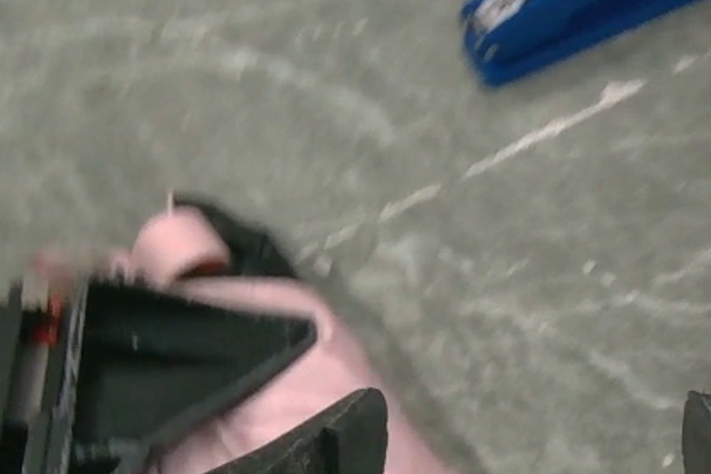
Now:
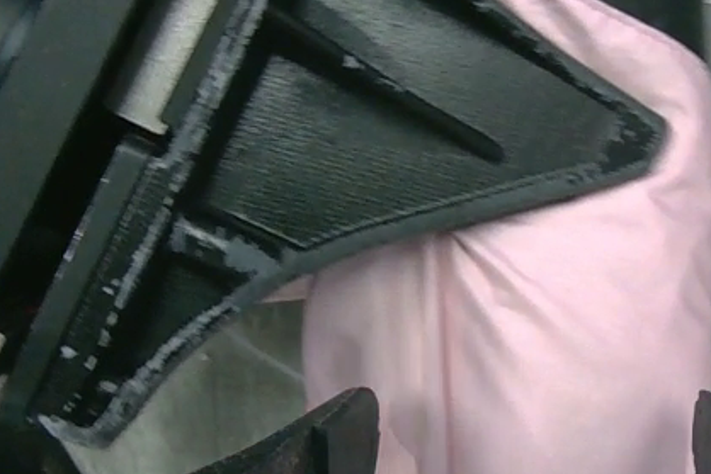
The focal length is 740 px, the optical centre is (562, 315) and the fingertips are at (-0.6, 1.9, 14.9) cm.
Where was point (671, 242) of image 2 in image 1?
[347, 368]
